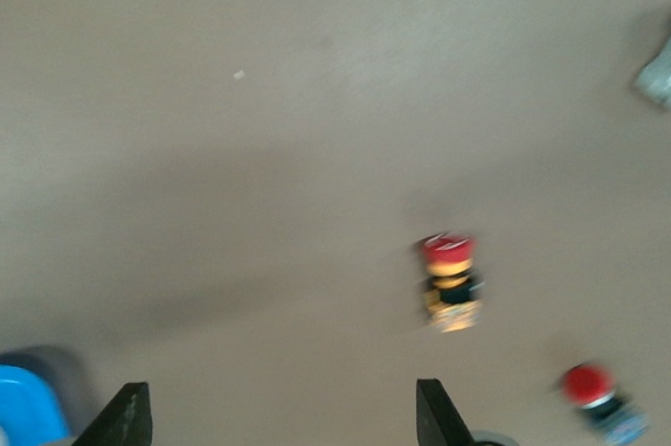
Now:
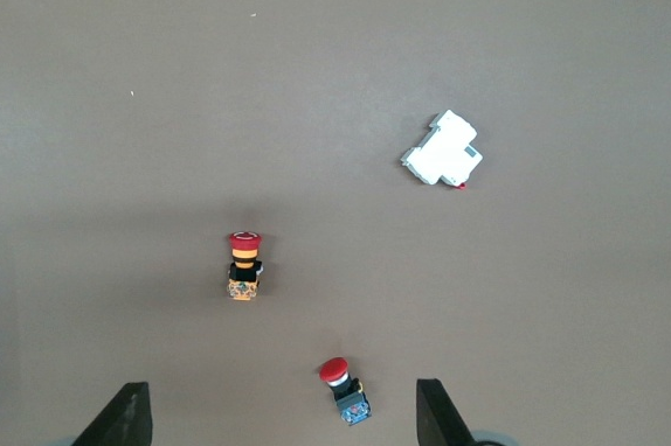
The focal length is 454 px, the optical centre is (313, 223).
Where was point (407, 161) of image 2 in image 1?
[667, 79]
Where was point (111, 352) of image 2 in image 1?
[286, 433]
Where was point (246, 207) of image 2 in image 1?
[432, 200]
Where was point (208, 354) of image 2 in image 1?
[413, 403]
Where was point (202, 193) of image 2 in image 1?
[369, 195]
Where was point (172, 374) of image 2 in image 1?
[370, 440]
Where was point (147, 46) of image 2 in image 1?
out of view
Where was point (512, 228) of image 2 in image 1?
out of view
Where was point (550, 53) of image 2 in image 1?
out of view
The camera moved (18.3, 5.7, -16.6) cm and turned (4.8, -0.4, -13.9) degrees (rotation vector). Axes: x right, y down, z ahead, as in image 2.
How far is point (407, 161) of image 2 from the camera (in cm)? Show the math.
Match in image 1: (667, 79)
Lens distortion: small
With the camera's turn undone = (667, 79) rotated by (-4.8, 0.4, 13.9) degrees = (686, 207)
Parallax in x = 686 - 407 = 279 px
Pixels from centre = 686 - 313 = 373 px
Depth = (focal length * move right - pixels from centre * move ahead) / parallax = (454 * 18.3 - 373 * (-16.6)) / 279 = (8308.2 - (-6191.8)) / 279 = 14500 / 279 = 52.0 cm
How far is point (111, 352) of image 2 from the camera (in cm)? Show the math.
Match in image 1: (286, 433)
Lens distortion: small
With the camera's turn undone = (286, 433) rotated by (-4.8, 0.4, 13.9) degrees = (232, 468)
Parallax in x = 232 - 111 = 121 px
Pixels from centre = 232 - 313 = -81 px
Depth = (focal length * move right - pixels from centre * move ahead) / parallax = (454 * 18.3 - (-81) * (-16.6)) / 121 = (8308.2 - 1344.6) / 121 = 6963.6 / 121 = 57.6 cm
